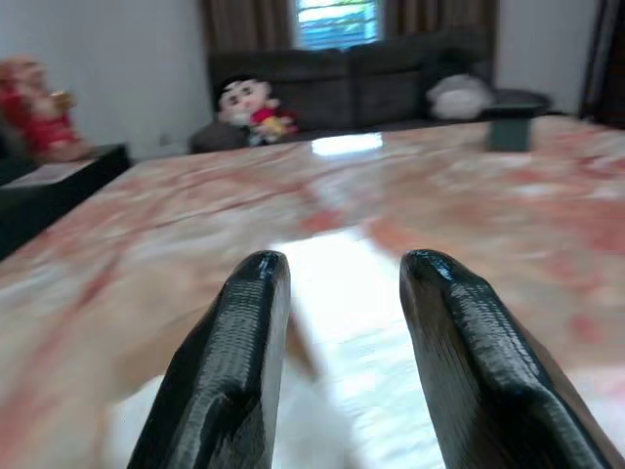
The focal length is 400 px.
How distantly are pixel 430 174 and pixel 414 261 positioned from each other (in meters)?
0.49

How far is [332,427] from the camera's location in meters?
0.16

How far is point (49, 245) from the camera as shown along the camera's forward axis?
47.9 centimetres

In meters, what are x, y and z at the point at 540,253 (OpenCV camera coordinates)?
(0.190, 0.020, 0.339)

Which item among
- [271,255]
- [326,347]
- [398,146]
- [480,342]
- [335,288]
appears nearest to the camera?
[480,342]

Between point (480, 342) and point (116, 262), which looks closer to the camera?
point (480, 342)

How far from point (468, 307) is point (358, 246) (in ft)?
0.80

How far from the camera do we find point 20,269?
1.408 ft

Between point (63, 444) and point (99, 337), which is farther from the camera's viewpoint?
point (99, 337)

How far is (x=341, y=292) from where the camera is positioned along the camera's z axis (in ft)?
0.80

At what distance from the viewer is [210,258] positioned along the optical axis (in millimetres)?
397

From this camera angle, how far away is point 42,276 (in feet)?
1.34

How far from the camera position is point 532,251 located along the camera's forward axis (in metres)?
0.34

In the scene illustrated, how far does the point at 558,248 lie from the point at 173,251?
0.37m

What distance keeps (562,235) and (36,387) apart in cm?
43.3

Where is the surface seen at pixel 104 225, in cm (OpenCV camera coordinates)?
(-27.7, -0.7, 51.7)

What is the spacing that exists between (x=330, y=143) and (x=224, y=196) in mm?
338

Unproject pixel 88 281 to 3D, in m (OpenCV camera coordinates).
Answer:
(-0.222, 0.050, 0.385)

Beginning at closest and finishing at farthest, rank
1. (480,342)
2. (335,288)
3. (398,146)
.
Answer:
(480,342) < (335,288) < (398,146)

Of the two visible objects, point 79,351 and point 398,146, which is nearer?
point 79,351

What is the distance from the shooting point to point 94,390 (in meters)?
0.25

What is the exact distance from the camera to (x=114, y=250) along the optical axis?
0.44 m
